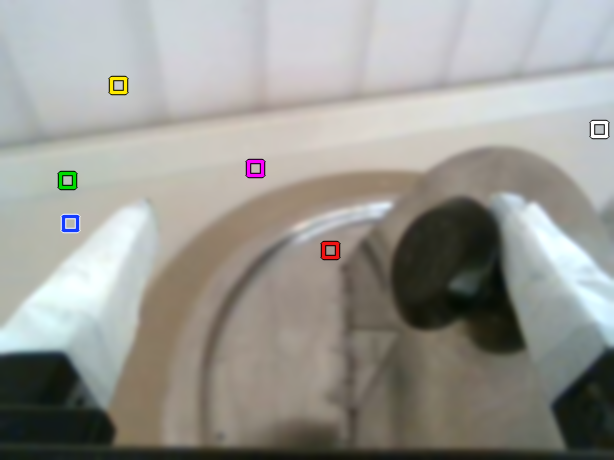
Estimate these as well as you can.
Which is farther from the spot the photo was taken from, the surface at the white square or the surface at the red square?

the surface at the white square

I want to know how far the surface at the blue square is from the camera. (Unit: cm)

22.2 centimetres

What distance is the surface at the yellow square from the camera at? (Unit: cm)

27.4 centimetres

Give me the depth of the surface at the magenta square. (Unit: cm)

25.6 centimetres

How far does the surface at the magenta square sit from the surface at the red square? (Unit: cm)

7.9 centimetres

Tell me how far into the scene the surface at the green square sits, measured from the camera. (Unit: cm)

24.4 centimetres

